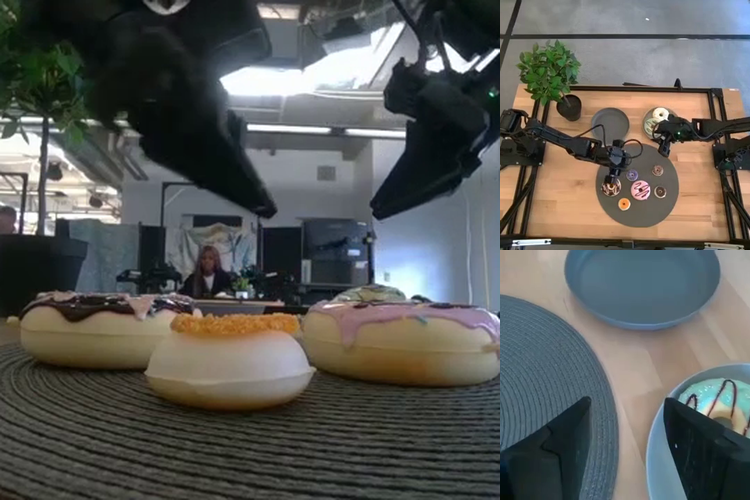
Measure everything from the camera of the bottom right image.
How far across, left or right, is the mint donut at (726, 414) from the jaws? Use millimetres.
87 mm to the right

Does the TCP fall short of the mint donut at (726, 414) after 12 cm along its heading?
No

